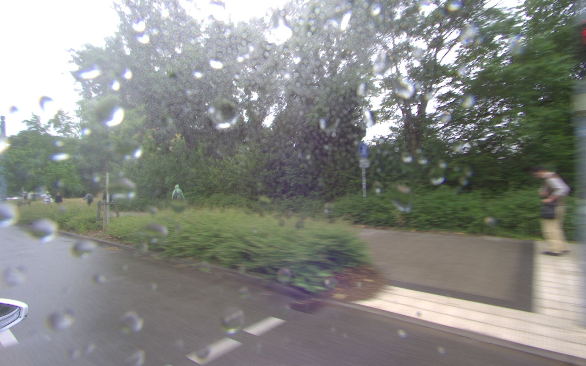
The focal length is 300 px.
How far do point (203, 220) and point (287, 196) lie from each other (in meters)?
8.90

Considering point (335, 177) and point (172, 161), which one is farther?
point (172, 161)

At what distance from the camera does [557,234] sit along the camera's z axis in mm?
6162

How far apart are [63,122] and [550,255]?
64966mm

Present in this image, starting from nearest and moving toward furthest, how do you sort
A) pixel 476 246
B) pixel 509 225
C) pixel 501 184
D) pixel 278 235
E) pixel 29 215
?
pixel 278 235 < pixel 476 246 < pixel 509 225 < pixel 501 184 < pixel 29 215

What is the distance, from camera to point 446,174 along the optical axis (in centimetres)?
1066

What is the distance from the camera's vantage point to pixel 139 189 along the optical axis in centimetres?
2275

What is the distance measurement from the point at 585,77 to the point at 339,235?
3.58m

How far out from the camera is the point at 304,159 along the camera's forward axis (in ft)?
56.0

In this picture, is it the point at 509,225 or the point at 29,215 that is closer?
the point at 509,225

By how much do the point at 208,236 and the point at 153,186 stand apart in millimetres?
17447

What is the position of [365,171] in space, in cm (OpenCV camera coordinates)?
(294, -65, 1221)

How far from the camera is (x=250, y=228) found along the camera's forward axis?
596cm

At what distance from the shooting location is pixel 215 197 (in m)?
16.6

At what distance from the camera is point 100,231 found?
10.9 meters

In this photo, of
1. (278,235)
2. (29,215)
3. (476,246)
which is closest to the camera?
(278,235)

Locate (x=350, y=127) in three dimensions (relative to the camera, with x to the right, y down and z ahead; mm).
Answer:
(3066, -3117, 15979)

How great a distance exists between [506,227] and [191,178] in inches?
652

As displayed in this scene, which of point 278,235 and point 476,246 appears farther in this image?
point 476,246

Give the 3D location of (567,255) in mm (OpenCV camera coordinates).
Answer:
(5734, 1344, 6268)

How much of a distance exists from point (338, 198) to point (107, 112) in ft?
32.2

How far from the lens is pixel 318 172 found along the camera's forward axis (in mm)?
14342

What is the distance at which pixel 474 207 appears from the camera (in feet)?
29.2
